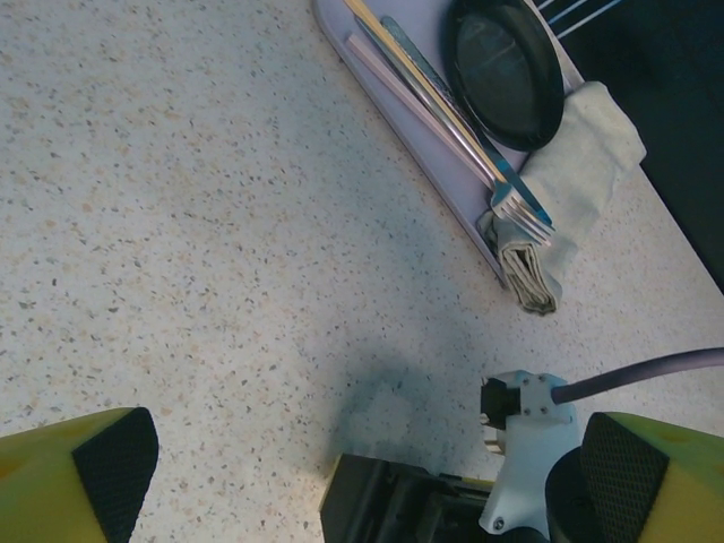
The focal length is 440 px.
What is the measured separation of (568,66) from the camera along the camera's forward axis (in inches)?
18.16

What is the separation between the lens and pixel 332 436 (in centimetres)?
27.9

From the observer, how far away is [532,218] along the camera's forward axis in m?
0.38

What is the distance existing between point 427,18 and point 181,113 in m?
0.22

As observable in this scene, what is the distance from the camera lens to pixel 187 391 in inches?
9.30

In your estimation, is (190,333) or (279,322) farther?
(279,322)

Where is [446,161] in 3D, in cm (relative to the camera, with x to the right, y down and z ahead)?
(6.7, -8.7, 34.9)

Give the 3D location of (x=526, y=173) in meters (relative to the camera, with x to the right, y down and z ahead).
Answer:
(0.145, -0.086, 0.386)

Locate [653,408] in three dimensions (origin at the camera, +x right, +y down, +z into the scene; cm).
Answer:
(32.8, 15.6, 49.1)

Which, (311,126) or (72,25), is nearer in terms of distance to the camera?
(72,25)

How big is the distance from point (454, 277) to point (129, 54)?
0.26 m

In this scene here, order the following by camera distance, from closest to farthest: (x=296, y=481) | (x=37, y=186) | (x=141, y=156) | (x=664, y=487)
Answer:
(x=664, y=487)
(x=37, y=186)
(x=141, y=156)
(x=296, y=481)

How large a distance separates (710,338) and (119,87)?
2.384 feet

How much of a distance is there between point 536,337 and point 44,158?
1.247ft

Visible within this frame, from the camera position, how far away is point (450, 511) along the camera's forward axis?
0.643 feet

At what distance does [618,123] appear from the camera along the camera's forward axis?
0.44m

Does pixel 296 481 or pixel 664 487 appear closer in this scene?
pixel 664 487

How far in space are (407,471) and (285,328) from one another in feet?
0.36

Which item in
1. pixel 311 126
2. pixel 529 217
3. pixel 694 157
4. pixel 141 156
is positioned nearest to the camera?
pixel 141 156

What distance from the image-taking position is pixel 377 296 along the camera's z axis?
1.011 feet

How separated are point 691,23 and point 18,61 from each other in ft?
1.72

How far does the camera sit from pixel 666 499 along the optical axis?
0.07 meters

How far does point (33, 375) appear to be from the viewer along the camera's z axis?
0.20m
